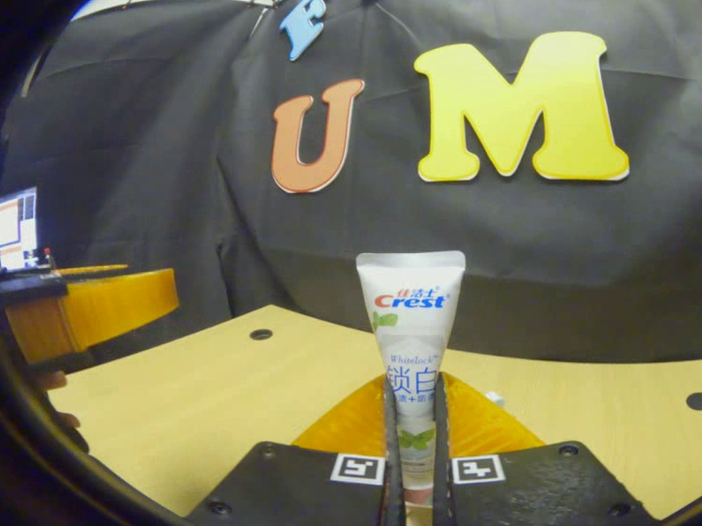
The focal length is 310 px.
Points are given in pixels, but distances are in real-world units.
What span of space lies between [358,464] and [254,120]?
3.232ft

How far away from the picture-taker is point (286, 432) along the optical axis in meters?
0.34

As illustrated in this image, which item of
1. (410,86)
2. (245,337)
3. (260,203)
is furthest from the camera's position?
(260,203)

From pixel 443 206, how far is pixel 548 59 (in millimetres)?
357

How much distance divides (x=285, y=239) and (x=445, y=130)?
45.7 cm

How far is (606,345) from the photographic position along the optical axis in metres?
0.33

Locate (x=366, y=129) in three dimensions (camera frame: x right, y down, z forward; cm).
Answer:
(1.8, -30.2, 55.6)

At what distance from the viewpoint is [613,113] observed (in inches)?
10.41

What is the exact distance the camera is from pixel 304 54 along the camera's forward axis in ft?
2.23

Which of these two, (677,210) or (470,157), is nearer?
(677,210)

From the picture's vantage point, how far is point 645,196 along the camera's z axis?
26.1 cm

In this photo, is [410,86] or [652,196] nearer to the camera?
[652,196]

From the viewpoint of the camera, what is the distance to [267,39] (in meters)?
0.81

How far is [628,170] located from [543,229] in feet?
0.57

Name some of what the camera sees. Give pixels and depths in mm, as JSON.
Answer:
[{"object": "wooden desktop", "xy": [214, 388], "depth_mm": 465}, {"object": "crest toothpaste tube", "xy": [411, 322], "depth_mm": 107}]

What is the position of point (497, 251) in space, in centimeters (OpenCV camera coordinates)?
(22.4, -1.8, 42.8)

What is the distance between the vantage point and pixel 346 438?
9.0 centimetres

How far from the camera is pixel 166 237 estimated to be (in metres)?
0.77
